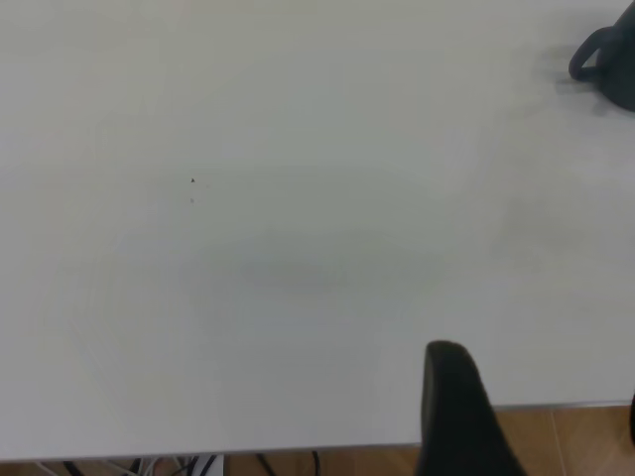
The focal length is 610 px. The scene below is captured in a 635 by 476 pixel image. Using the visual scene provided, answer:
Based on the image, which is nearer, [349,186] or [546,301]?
[546,301]

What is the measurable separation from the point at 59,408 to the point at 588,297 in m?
0.424

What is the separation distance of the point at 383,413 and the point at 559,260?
0.199 m

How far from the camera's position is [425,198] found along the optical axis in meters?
0.542

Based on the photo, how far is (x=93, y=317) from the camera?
0.493 meters

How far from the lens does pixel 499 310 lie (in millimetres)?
495

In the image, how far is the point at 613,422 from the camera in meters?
1.406

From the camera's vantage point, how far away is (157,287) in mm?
505

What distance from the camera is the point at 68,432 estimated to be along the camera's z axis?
1.489 feet

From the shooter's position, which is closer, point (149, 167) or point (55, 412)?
point (55, 412)

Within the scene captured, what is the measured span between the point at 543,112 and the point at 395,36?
0.168m

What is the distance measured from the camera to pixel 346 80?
0.602m

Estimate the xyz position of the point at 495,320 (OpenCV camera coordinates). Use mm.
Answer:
(138, 61, 491)

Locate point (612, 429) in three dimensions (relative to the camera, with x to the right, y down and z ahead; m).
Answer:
(0.657, 0.422, 1.400)

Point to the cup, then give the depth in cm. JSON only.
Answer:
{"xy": [610, 59], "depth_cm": 53.4}

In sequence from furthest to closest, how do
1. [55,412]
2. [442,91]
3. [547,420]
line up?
[547,420]
[442,91]
[55,412]

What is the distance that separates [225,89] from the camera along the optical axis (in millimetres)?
597

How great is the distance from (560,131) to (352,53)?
0.708 ft
